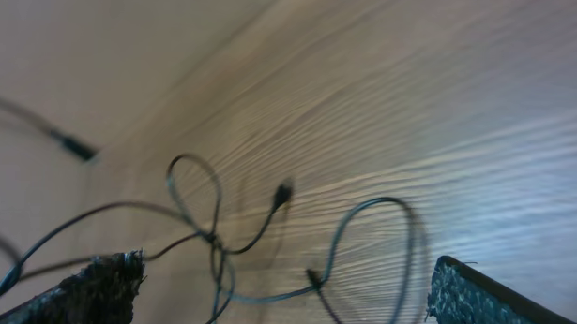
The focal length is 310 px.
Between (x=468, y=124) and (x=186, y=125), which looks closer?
(x=468, y=124)

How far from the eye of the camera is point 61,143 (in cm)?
101.9

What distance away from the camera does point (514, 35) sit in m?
0.264

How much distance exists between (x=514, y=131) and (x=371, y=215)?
0.472ft

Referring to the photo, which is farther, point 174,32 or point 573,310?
point 174,32

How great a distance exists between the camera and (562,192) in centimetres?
21.7

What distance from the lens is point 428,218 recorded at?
10.77 inches

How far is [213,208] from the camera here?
503 mm

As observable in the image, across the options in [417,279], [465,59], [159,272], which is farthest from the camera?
[159,272]

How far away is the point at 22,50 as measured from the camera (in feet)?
2.090

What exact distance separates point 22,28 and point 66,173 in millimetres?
568

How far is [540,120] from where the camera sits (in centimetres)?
23.6

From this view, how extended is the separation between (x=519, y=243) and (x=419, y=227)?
73 millimetres

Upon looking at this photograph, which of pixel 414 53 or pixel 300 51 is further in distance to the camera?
pixel 300 51

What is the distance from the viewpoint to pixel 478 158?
258 millimetres

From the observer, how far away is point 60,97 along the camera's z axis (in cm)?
79.2

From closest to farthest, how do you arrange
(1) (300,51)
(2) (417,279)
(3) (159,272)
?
(2) (417,279), (1) (300,51), (3) (159,272)

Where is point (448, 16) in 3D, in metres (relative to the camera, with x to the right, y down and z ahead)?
(0.166, -0.151, 0.311)

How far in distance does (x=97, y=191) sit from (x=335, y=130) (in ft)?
2.932

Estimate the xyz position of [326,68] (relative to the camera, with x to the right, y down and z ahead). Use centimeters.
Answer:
(5.1, -12.7, 41.2)

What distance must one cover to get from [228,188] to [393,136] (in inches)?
10.90

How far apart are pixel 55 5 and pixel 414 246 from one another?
698 millimetres

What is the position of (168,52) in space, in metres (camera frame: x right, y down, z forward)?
(-0.263, -0.240, 0.661)
